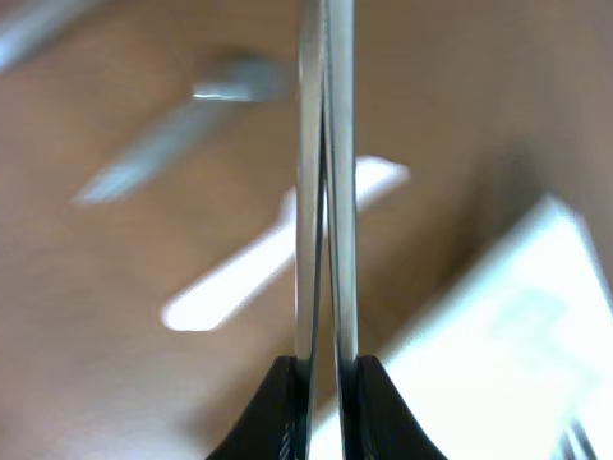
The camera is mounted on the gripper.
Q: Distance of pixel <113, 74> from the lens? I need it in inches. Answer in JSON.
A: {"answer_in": 9.1}
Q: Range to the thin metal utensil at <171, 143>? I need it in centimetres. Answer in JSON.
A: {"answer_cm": 24.6}
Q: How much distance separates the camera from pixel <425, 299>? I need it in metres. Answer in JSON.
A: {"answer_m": 0.324}
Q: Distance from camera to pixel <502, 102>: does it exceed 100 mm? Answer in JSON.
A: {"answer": true}
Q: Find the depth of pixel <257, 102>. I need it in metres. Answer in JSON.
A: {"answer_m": 0.260}
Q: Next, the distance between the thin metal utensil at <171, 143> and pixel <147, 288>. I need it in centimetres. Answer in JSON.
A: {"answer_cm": 8.6}
